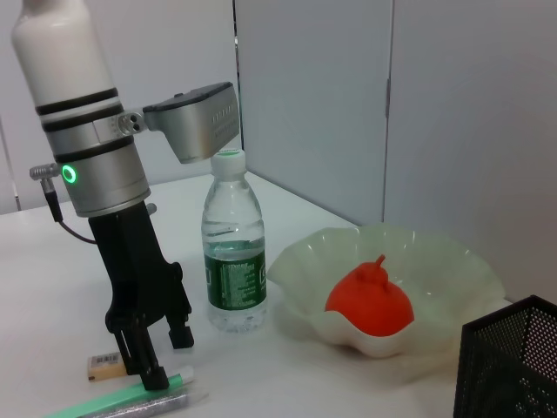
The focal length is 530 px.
(1) How far off is the art knife seen at (114, 400) from the bottle seen at (233, 252)?
Solution: approx 15.6 centimetres
(2) I'm wondering whether the bottle is less wide than 10 centimetres. Write 1 for yes and 0 for no.
Solution: 1
(3) How long does the bottle measure from end to end?
Solution: Maybe 17.9 centimetres.
